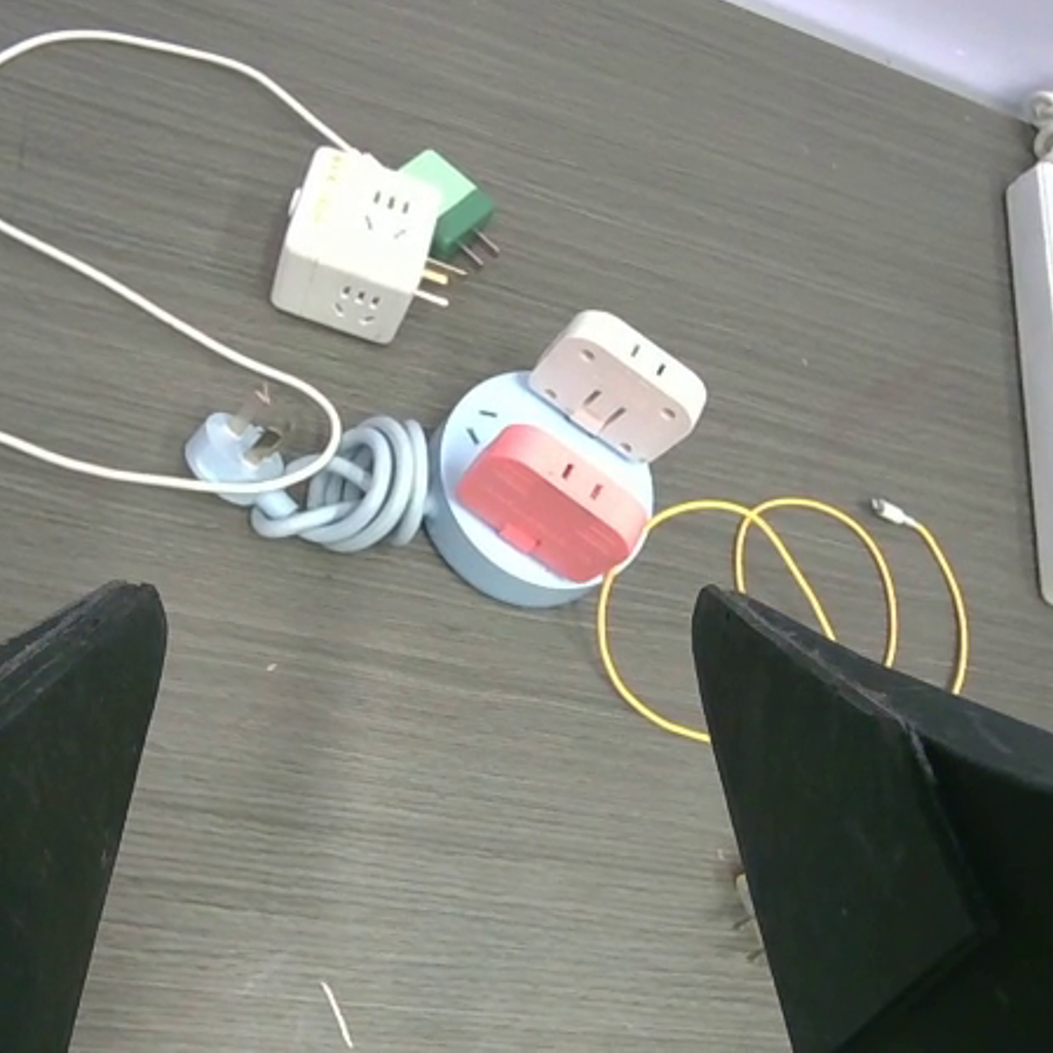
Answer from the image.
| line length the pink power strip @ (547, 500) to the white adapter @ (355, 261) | 127 millimetres |
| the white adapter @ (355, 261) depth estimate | 372 millimetres |
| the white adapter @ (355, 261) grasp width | 58 millimetres |
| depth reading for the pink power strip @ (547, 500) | 333 millimetres |
